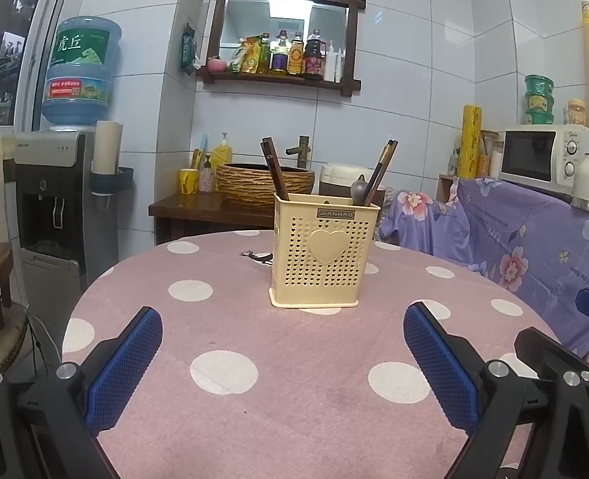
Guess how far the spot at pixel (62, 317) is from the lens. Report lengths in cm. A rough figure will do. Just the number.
83
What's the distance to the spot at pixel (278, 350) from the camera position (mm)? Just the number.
331
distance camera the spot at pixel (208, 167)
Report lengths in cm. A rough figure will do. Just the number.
125
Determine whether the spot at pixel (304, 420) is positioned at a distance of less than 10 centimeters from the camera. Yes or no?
No.
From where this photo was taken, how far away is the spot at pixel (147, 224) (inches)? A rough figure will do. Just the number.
41
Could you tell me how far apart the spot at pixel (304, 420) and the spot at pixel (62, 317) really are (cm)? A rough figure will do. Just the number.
105
